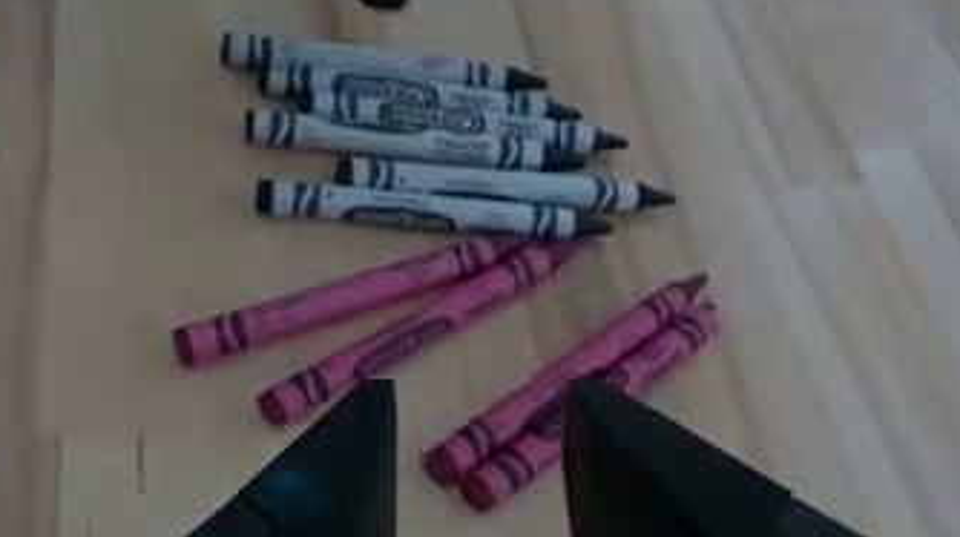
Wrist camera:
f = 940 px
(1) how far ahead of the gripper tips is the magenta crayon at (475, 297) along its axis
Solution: I'd say 11.1 centimeters.
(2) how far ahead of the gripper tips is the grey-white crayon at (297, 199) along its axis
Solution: I'd say 12.4 centimeters.
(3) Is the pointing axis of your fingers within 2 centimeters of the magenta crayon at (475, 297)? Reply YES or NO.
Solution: NO.
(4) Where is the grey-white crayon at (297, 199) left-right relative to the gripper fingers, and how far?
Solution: Approximately 3.3 centimeters to the left.
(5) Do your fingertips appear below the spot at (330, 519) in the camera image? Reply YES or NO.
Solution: NO.
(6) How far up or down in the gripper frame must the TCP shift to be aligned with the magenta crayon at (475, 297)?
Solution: You'd move 3.2 centimeters down.
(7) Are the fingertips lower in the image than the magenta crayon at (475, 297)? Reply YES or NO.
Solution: YES.
